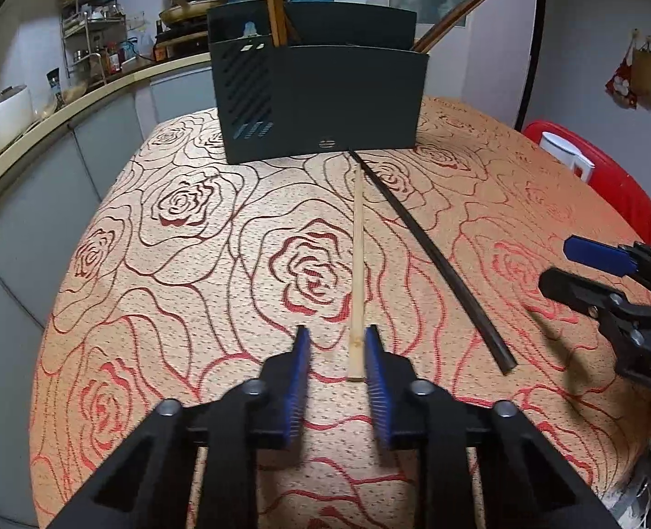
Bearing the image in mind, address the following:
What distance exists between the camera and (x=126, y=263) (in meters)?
0.17

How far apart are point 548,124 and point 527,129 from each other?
0.281ft

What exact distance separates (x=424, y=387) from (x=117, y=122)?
1106 mm

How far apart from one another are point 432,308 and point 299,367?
0.273 feet

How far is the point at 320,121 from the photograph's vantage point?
0.25 metres

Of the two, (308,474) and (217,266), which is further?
(217,266)

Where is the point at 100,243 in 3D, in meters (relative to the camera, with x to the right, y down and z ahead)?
(-0.193, -0.018, 0.183)

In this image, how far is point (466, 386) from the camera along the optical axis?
4.40 inches

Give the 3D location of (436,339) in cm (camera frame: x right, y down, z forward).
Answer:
(5.5, 3.8, 13.0)

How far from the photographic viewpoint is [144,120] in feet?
2.81

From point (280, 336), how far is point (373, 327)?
4.6 cm

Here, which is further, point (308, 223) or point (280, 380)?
point (308, 223)

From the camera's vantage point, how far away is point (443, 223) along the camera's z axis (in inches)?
7.67

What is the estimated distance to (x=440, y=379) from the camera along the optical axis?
115 mm

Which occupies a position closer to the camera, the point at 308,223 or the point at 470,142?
the point at 308,223

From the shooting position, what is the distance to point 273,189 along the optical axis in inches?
8.84

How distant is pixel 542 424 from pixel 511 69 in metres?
1.16

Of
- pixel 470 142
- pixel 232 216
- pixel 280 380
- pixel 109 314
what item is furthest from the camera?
pixel 470 142

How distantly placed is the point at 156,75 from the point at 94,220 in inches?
37.64

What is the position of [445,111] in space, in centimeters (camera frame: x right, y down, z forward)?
(21.9, -28.3, 43.0)

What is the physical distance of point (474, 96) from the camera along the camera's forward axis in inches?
30.56

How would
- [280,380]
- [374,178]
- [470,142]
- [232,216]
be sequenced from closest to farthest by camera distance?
[280,380] → [232,216] → [374,178] → [470,142]

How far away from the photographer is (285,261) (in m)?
0.17
